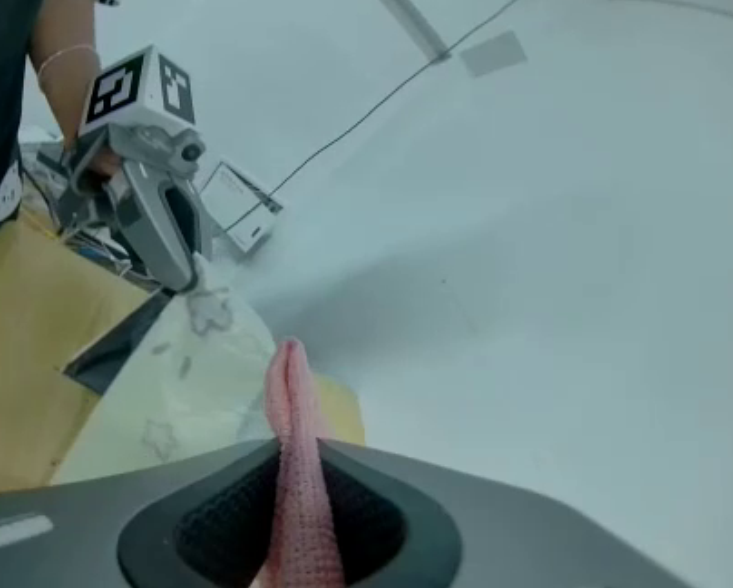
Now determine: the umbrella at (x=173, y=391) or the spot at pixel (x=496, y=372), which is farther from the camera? spot at pixel (x=496, y=372)
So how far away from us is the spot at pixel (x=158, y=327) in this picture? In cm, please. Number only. 15.0
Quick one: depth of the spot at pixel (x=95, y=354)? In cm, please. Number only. 12.1
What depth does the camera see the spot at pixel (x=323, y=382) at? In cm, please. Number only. 46.7
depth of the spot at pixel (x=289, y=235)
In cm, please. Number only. 105.7
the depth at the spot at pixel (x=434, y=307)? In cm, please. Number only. 52.6
